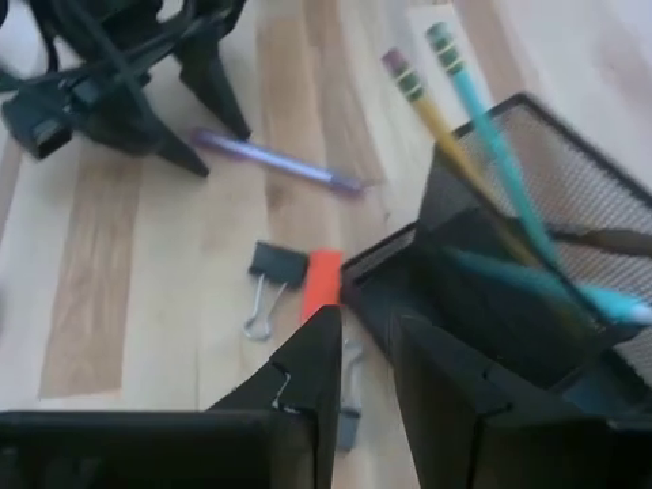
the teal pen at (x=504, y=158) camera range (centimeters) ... 19
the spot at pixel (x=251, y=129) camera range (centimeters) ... 33
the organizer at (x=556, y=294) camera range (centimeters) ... 17
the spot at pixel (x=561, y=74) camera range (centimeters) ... 34
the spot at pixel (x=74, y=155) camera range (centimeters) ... 32
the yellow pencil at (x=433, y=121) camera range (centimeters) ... 18
